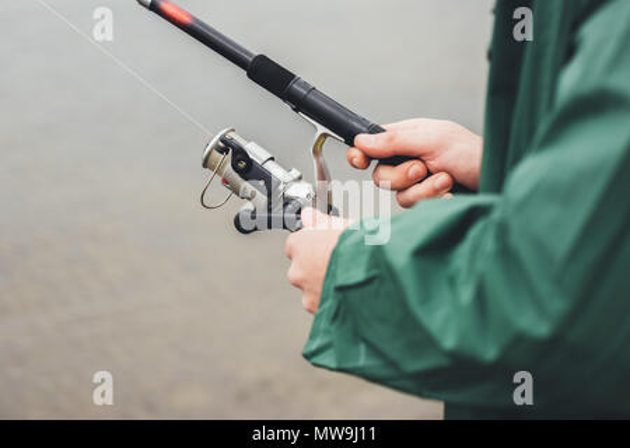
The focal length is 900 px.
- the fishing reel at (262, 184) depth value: 80.8 centimeters.
